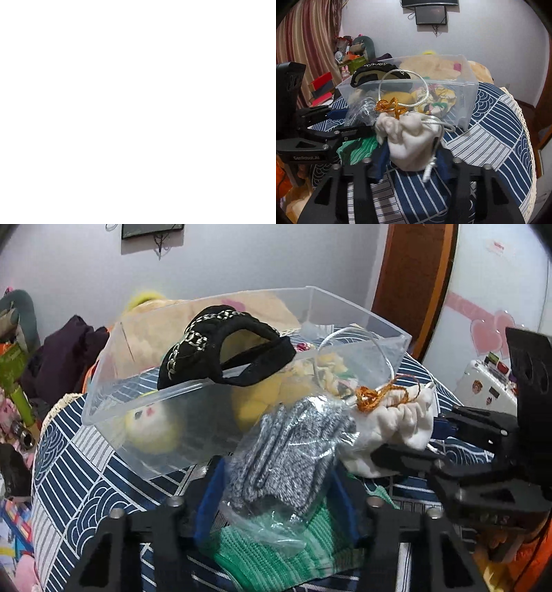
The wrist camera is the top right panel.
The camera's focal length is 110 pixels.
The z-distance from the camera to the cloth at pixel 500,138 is 109 mm.
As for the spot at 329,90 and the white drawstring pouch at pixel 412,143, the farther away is the spot at 329,90.
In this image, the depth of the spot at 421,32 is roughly 1135 mm.
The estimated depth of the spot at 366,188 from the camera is 49 mm.
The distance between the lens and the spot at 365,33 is 1310 mm.
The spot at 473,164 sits 102 mm from the camera.
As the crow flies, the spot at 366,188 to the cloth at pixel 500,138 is 165 mm.
